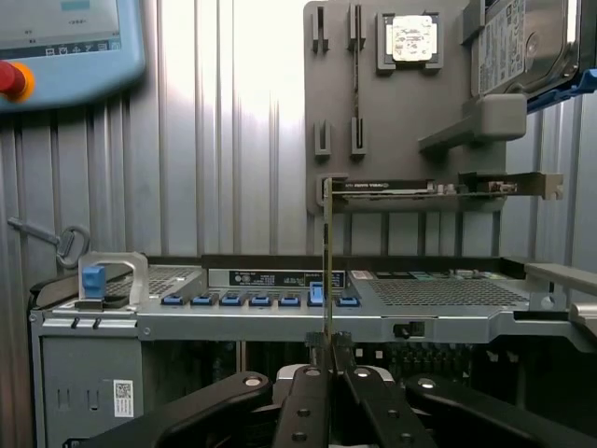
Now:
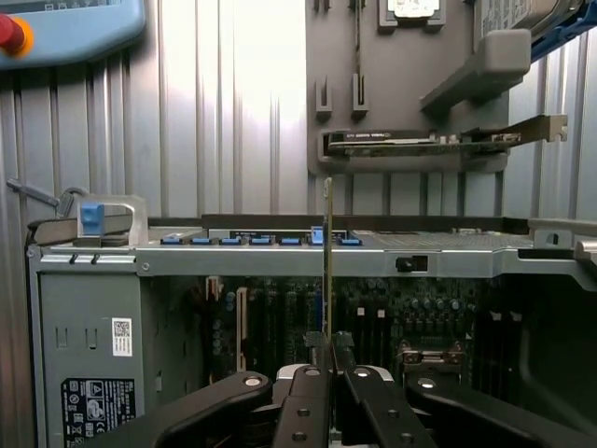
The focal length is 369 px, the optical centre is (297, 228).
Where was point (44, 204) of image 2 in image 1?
[44, 242]
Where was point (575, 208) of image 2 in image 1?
[571, 243]
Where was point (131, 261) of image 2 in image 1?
[132, 326]
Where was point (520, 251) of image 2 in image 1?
[515, 313]
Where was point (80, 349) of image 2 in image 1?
[82, 410]
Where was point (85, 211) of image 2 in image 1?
[87, 276]
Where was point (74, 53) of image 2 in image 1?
[74, 97]
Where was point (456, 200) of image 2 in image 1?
[454, 236]
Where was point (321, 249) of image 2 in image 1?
[319, 314]
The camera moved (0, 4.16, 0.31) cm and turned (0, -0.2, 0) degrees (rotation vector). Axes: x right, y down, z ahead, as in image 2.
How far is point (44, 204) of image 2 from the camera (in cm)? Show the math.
Match in image 1: (44, 242)
Lens distortion: small
With the camera's turn undone = (44, 242) rotated by (0, 0.2, 0) degrees = (46, 242)
Parallax in y = 242 − 204 = 38 px
Pixels from centre = 242 − 228 = 14 px
Depth = (focal length × move down − pixels from centre × move ahead) / parallax = (369 × 4.16 − 14 × 0.31) / 38 = (1535.04 − 4.34) / 38 = 1530.7 / 38 = 40.3 cm
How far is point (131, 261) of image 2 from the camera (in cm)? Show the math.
Match in image 1: (132, 326)
Lens distortion: small
With the camera's turn undone = (132, 326) rotated by (0, 0.2, 0) degrees = (134, 326)
Parallax in y = 326 − 261 = 65 px
Pixels from centre = 326 − 228 = 98 px
Depth = (focal length × move down − pixels from centre × move ahead) / parallax = (369 × 4.16 − 98 × 0.31) / 65 = (1535.04 − 30.38) / 65 = 1504.66 / 65 = 23.1 cm
